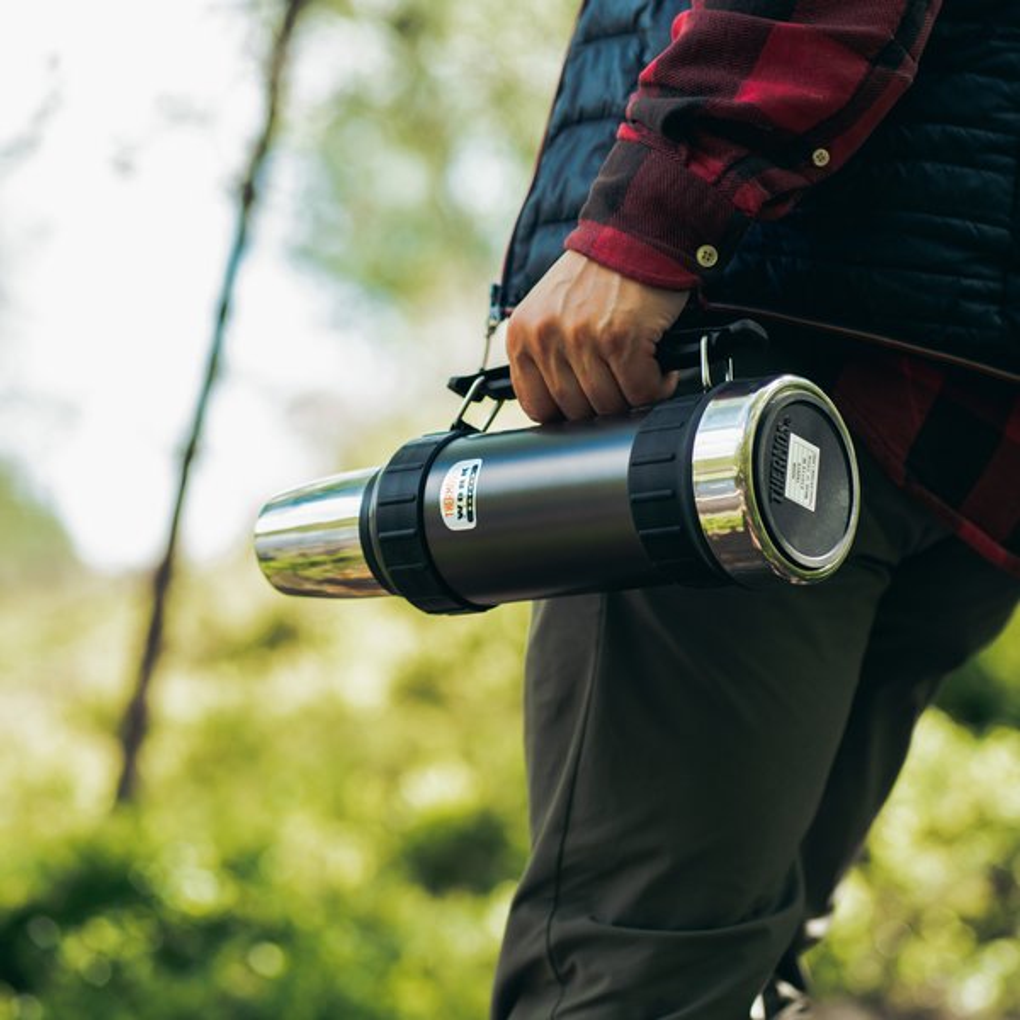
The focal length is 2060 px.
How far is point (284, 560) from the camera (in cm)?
119.1
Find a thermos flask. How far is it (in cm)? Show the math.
Position in the image: (587, 498)
Edges: (255, 549), (852, 458)
Apparent span = sqrt((852 - 255)^2 + (549 - 458)^2) = 604 px
Real span ≈ 31.2 cm
Depth = focal length * real span / apparent span = 2060 * 31.2 / 604 = 106.4 cm
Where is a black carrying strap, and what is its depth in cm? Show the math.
Position in the image: (665, 354)
Edges: (447, 388), (767, 334)
Apparent span = sqrt((767 - 447)^2 + (388 - 334)^2) = 325 px
Real span ≈ 17.0 cm
Depth = focal length * real span / apparent span = 2060 * 17.0 / 325 = 107.8 cm
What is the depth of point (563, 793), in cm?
115.2
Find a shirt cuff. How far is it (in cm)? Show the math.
Position in the image: (657, 218)
Edges: (592, 186), (730, 255)
Apparent span = sqrt((730 - 592)^2 + (255 - 186)^2) = 154 px
Real span ≈ 8.0 cm
Depth = focal length * real span / apparent span = 2060 * 8.0 / 154 = 107.0 cm
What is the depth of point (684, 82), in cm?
106.2
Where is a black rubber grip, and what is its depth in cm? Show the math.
Position in the image: (412, 529)
Edges: (402, 446), (424, 611)
Apparent span = sqrt((424 - 402)^2 + (611 - 446)^2) = 166 px
Real span ≈ 9.1 cm
Depth = focal length * real span / apparent span = 2060 * 9.1 / 166 = 112.9 cm
